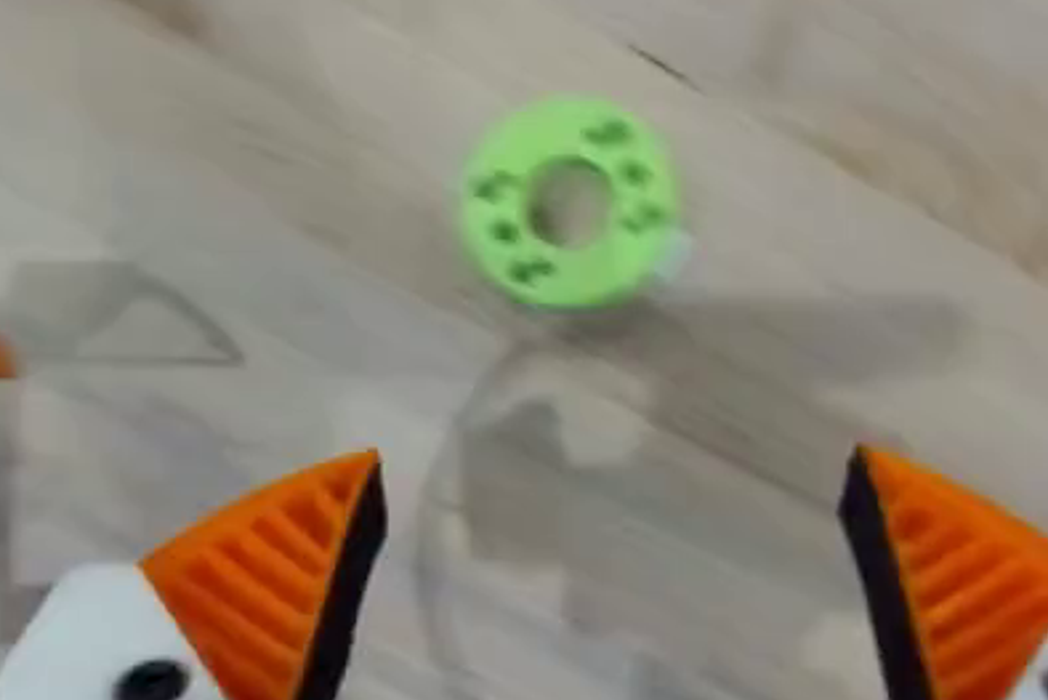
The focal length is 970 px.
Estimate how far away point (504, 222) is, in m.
0.404
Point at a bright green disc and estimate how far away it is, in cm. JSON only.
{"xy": [565, 131], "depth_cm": 39.9}
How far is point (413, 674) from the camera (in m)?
0.438
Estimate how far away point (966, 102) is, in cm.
42.0
